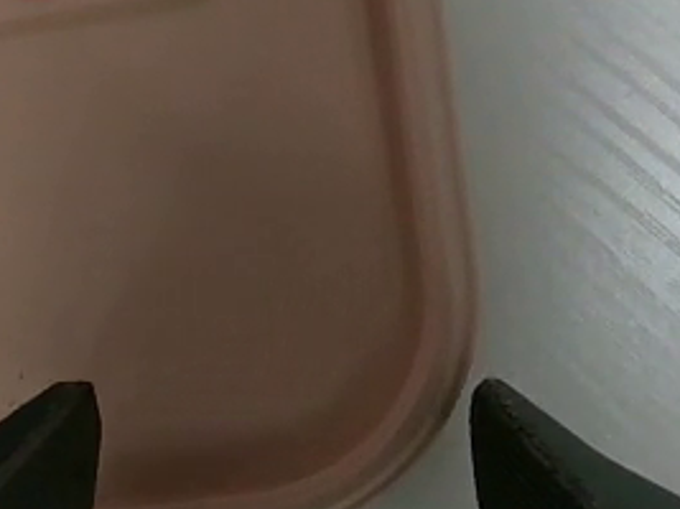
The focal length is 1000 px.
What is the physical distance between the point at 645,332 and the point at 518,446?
4.0cm

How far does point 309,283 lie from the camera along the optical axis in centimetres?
15.4

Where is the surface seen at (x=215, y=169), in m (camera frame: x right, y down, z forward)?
(-0.019, -0.013, 0.153)

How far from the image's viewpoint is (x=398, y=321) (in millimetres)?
154

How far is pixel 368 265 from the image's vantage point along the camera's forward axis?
0.504 ft

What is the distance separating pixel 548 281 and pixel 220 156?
54mm

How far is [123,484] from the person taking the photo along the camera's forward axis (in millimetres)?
156

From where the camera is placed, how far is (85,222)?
0.15 m

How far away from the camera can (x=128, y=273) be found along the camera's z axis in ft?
0.51

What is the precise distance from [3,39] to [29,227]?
0.03 meters

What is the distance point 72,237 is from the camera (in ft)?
0.51

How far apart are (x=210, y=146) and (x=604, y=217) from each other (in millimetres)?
61

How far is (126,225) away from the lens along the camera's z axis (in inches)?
6.08

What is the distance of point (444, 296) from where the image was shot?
15.2 centimetres

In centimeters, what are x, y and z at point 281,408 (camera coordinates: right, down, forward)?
(-0.9, 2.4, 15.5)

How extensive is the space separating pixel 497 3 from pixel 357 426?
68mm

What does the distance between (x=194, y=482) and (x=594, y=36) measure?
0.09m

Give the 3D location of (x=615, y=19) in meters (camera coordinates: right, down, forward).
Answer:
(0.041, -0.035, 0.153)
